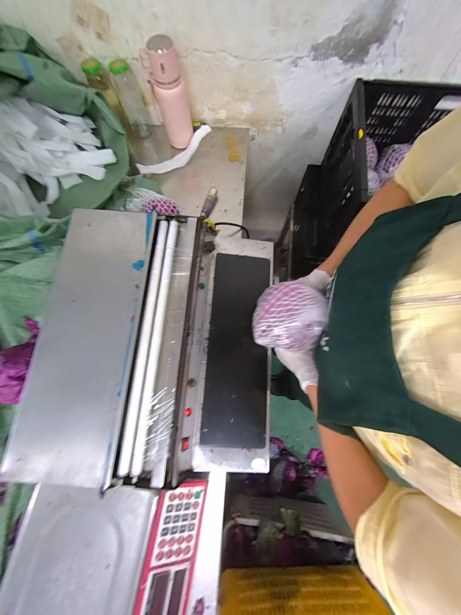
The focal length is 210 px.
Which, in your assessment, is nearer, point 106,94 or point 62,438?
point 62,438

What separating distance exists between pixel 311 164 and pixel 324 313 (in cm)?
71.3

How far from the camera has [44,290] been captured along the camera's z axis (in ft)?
1.81

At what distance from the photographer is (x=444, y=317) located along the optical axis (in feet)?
0.56

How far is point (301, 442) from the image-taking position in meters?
1.21

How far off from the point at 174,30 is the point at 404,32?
20.01 inches

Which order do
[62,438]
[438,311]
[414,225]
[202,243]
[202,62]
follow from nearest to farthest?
[438,311], [414,225], [62,438], [202,243], [202,62]

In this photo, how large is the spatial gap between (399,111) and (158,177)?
2.291 ft

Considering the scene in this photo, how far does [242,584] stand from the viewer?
72.0 centimetres

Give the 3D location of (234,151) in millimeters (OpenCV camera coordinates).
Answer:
(12, -480, 647)

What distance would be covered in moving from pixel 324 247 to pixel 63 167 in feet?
2.44

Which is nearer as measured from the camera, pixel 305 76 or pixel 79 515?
pixel 79 515

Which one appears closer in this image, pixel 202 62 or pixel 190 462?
pixel 190 462

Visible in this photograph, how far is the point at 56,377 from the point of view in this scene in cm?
36.0

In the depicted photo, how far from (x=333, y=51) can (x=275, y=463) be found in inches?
63.25

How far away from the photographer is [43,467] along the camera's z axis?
0.32 metres

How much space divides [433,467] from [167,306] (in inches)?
14.88

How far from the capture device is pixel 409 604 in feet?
0.64

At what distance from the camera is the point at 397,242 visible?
22.6 cm

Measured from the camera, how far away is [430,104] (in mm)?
562

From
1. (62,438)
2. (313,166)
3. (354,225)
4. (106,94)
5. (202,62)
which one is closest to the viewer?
(62,438)

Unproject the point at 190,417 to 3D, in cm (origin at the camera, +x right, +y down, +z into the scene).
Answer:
(-7.3, 20.3, 38.6)

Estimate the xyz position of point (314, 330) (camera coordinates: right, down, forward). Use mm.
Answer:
(132, 36, 328)
